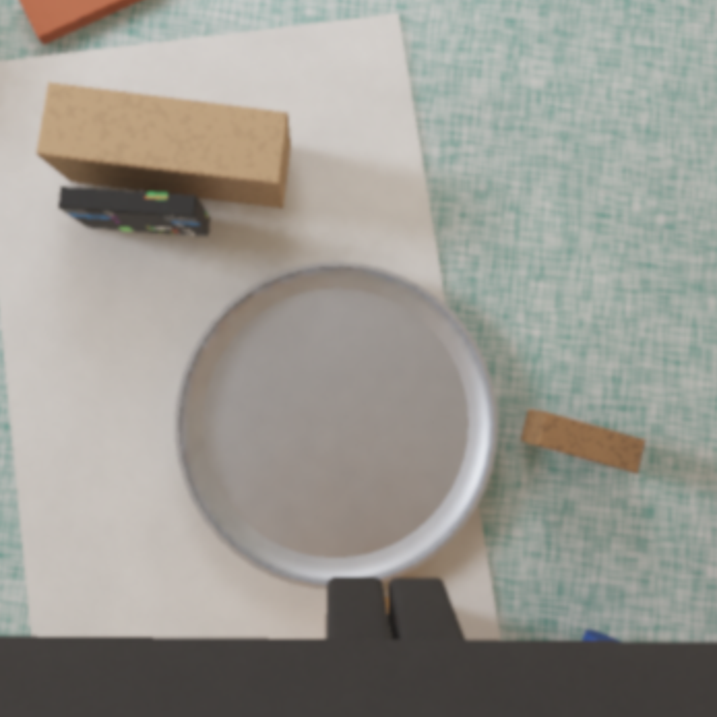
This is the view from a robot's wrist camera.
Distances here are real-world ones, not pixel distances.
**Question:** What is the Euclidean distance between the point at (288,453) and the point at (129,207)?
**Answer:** 5.8 inches.

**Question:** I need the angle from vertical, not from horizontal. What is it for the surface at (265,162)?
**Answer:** 90 degrees.

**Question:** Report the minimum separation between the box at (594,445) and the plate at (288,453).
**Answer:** 0.6 inches.

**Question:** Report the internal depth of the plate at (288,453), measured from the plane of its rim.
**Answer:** 0.4 inches.

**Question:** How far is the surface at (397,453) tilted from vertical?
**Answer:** 90 degrees.

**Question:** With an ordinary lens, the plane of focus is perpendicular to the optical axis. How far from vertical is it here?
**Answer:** 86 degrees.

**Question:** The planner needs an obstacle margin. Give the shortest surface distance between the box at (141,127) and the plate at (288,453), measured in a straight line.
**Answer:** 1.3 inches.

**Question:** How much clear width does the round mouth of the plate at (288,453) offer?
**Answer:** 6.3 inches.

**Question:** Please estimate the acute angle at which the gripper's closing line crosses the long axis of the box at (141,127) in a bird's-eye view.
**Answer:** 6 degrees.

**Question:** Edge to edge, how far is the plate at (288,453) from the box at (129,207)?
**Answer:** 1.4 inches.

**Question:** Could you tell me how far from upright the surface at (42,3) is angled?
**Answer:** 90 degrees.

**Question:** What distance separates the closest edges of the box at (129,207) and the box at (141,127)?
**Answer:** 0.4 inches.

